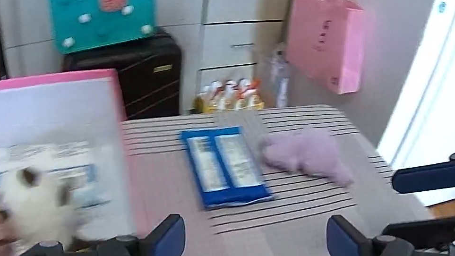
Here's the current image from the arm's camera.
If I poke the pink box at pixel (x=67, y=107) on its right side, will it slide toward the centre of the photo? Answer: No.
Would the teal bag at pixel (x=102, y=4) get closer to the centre if the camera's view shifted left? Answer: Yes.
Which direction, right or left, would a camera pan that heads toward the purple plush? Answer: Right.
If the camera panned right, would the purple plush's distance from the centre of the view grow? Answer: No.
For someone looking through this camera's viewfinder, is the pink box at pixel (x=67, y=107) on their right or left? Answer: Left.
